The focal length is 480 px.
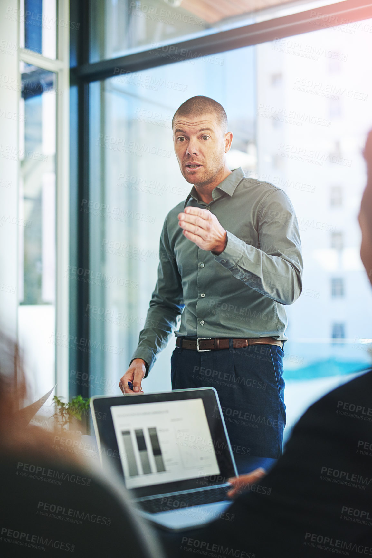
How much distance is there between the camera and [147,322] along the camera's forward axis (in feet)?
6.44

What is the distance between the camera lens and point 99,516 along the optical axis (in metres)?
0.44

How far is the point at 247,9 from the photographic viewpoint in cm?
289

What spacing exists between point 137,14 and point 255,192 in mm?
2317

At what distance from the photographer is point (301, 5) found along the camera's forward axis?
2.69 m

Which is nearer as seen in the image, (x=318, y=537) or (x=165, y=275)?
(x=318, y=537)

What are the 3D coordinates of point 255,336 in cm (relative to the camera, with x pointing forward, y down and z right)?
(167, 20, 24)

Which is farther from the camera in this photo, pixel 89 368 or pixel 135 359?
pixel 89 368

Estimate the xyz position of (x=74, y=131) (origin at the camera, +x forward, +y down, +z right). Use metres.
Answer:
(3.53, -1.08, -0.82)

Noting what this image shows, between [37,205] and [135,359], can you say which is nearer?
[135,359]

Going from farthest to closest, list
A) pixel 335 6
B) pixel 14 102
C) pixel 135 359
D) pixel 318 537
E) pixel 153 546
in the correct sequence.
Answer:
pixel 14 102 → pixel 335 6 → pixel 135 359 → pixel 318 537 → pixel 153 546

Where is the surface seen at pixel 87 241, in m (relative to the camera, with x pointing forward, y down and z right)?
(3.55, -0.27, -0.72)

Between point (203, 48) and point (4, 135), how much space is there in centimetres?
140

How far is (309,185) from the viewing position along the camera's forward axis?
2.90 metres

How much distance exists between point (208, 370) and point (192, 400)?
601 millimetres

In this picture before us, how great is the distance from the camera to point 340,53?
2619mm

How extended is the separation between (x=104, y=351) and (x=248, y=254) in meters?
2.37

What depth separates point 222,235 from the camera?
4.30ft

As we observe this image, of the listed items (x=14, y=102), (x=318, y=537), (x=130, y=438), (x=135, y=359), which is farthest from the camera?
(x=14, y=102)

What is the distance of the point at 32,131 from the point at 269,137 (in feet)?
5.34

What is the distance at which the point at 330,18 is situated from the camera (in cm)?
254

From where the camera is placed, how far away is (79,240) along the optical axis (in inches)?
140

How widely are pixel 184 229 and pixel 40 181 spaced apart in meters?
2.40
